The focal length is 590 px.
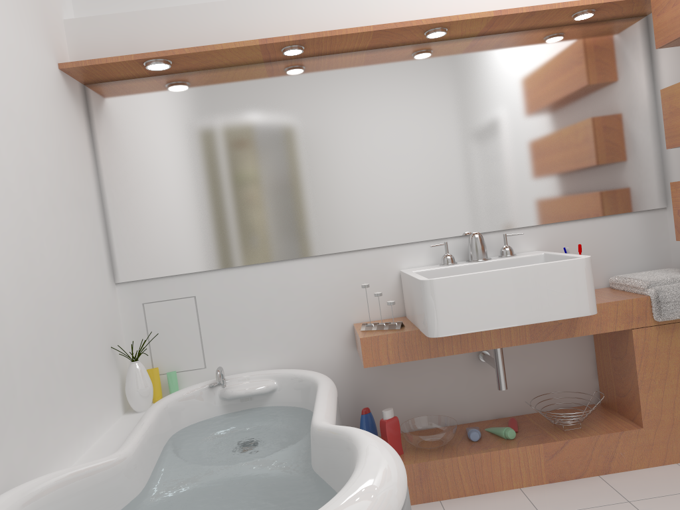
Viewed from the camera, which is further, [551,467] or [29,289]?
[551,467]

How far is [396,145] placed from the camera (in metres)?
2.67

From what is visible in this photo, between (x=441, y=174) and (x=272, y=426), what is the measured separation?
1.33m

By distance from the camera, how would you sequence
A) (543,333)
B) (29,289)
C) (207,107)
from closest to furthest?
(29,289) < (543,333) < (207,107)

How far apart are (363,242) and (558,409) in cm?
116

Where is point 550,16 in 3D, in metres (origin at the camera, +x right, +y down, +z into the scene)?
(0.90, -1.02, 2.52)

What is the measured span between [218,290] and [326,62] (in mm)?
1135

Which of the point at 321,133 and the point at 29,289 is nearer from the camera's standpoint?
the point at 29,289

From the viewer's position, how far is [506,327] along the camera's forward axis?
218 centimetres

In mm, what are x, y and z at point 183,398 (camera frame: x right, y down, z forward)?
(-647, 592, 2437)

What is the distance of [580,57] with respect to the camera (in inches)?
106

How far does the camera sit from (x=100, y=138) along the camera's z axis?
261 centimetres

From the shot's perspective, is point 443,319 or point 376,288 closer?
point 443,319

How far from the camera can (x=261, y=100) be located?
8.64 feet

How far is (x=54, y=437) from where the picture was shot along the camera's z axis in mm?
1875

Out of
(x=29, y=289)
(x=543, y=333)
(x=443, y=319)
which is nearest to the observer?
(x=29, y=289)

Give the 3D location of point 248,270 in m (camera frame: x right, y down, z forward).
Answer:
(-0.42, 0.07, 2.67)

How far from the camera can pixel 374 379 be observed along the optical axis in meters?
2.72

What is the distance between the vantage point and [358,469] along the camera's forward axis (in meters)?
1.24

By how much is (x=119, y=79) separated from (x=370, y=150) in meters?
1.15

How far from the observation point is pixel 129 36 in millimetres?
2465

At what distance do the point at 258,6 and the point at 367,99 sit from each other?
61 centimetres

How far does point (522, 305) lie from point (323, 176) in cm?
105
